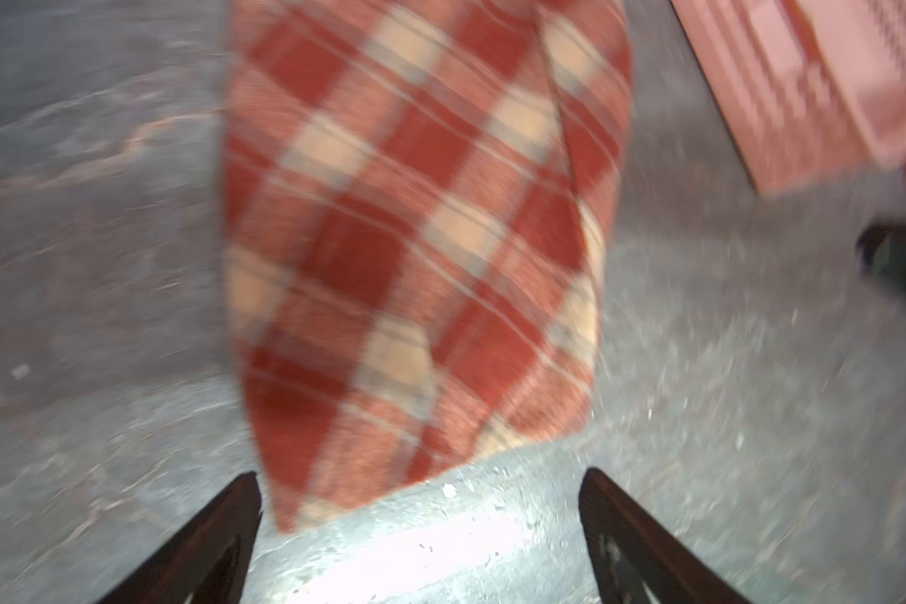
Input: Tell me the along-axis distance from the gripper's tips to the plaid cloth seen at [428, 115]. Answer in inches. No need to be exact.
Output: 8 inches
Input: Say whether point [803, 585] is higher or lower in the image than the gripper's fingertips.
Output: lower
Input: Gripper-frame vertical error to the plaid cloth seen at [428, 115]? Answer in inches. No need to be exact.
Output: up 3 inches
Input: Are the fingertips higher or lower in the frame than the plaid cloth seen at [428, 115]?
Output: lower
